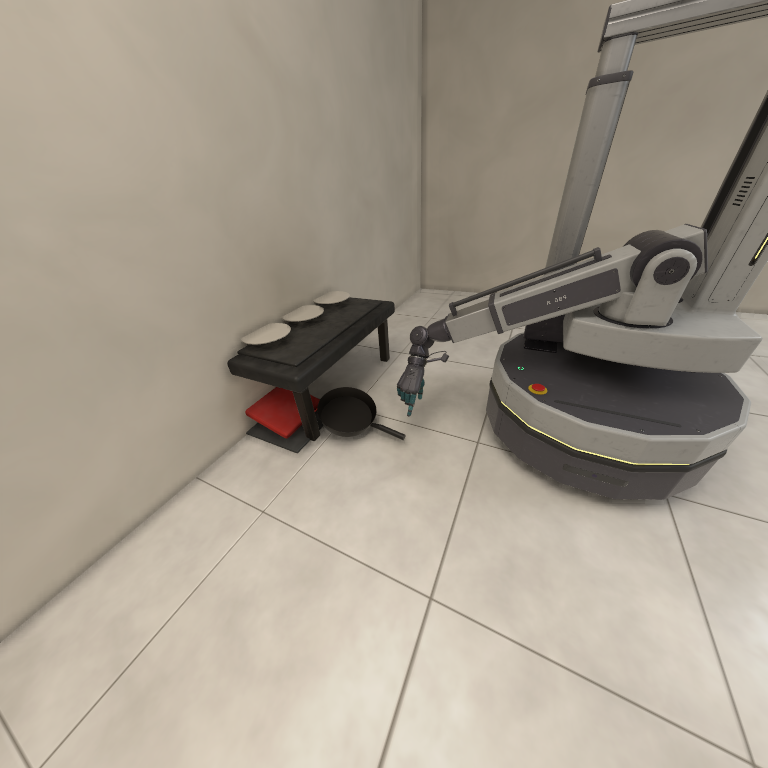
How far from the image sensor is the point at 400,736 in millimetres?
476

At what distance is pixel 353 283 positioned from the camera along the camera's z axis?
154.1 cm

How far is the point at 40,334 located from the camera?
57.9cm

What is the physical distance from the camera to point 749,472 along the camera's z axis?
2.726 feet

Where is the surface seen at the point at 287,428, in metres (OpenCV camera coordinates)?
(-0.350, 0.161, 1.049)

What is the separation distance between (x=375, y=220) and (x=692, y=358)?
4.858ft

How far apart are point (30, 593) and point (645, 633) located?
129.4cm

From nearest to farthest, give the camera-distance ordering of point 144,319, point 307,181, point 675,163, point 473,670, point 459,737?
point 459,737
point 473,670
point 144,319
point 307,181
point 675,163

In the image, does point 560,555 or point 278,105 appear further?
point 278,105

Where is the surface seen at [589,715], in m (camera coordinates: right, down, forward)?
(0.341, 0.551, 0.481)

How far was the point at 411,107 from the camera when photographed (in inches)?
67.50

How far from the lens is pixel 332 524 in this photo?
0.784 metres

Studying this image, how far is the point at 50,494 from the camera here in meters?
0.640

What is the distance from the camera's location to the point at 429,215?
2135mm

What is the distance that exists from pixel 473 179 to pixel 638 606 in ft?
7.311

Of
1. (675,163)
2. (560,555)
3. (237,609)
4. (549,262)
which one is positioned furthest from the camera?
(675,163)

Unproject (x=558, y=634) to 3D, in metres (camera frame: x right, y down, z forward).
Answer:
(0.342, 0.491, 0.568)

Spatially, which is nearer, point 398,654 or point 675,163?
point 398,654

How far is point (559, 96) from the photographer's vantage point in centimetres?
154.9

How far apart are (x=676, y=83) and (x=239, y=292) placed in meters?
2.206

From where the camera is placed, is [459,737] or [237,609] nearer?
[459,737]

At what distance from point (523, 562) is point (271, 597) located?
58.3 cm

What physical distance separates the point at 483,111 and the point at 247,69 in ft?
4.897
